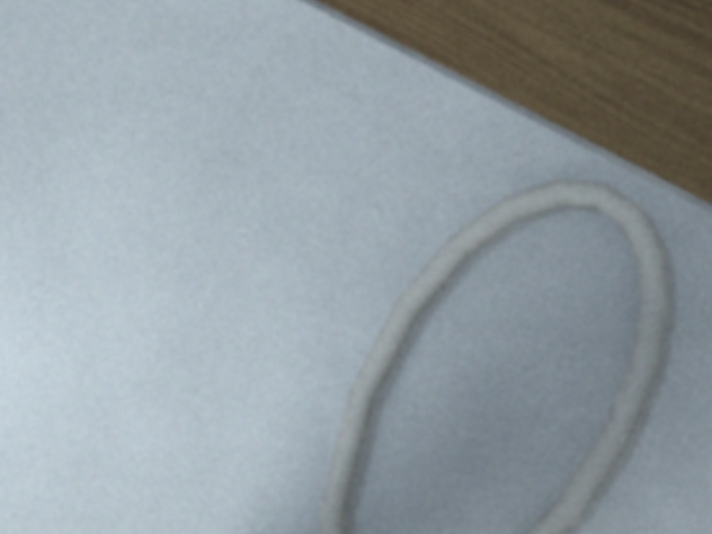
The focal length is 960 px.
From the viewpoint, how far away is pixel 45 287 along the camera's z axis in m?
0.166

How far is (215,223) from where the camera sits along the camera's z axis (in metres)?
0.166

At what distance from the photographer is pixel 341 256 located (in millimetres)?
163

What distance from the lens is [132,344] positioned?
0.533ft

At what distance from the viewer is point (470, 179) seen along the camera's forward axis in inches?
6.46

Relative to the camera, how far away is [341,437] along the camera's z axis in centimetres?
15.3

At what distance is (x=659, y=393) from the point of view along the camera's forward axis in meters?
0.155
